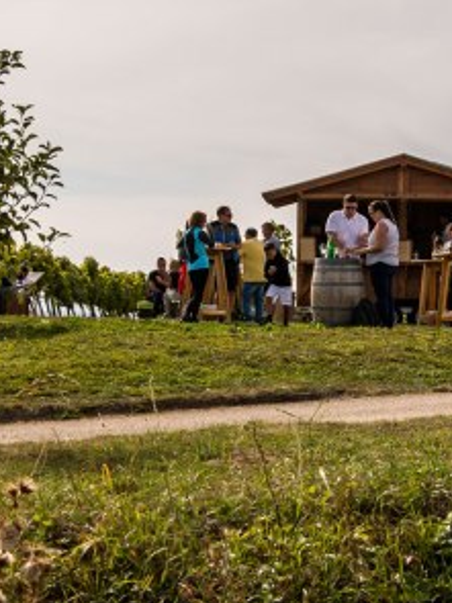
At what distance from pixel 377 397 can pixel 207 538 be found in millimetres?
7801

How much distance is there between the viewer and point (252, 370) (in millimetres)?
14492

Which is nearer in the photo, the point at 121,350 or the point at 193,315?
the point at 121,350

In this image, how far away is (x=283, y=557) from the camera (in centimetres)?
558

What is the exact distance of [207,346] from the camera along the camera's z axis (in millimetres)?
16125

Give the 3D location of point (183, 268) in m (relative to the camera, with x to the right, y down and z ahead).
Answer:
(-0.75, -0.57, 27.91)

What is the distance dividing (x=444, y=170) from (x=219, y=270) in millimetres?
9484

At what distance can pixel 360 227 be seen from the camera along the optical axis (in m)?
21.1

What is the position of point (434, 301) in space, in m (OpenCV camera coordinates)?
(3.24, 0.00, 24.58)

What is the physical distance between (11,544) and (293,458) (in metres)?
2.89

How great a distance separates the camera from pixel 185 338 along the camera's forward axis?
17071 millimetres

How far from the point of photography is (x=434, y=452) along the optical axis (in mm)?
7457

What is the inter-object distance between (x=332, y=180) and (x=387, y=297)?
40.1 ft

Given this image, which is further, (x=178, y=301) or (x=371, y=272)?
(x=178, y=301)

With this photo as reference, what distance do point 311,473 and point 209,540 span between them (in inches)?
36.3

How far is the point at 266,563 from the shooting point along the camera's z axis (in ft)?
18.2

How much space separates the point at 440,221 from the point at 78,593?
94.8 feet

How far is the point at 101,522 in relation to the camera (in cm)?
582

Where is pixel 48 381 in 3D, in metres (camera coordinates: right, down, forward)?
(-1.48, 0.66, 13.24)

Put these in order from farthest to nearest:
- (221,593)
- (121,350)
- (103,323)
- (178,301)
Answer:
(178,301) → (103,323) → (121,350) → (221,593)

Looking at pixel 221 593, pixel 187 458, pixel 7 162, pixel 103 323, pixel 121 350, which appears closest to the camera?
pixel 221 593

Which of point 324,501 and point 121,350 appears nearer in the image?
point 324,501

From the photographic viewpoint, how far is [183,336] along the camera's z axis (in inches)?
684
